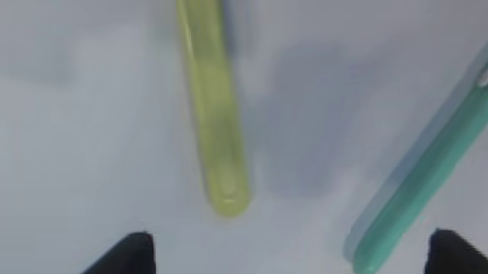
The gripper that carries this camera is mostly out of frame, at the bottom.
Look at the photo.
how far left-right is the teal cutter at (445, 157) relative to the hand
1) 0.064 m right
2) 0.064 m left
1)
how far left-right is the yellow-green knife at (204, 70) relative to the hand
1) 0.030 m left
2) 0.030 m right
1)
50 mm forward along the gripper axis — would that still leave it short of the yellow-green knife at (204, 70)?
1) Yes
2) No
1)
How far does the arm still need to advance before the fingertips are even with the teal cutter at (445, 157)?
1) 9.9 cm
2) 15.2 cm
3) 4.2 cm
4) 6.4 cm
1)
